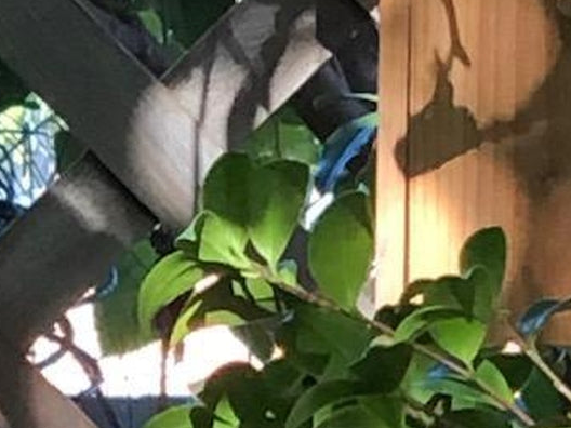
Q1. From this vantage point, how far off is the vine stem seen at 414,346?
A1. 65.2 cm

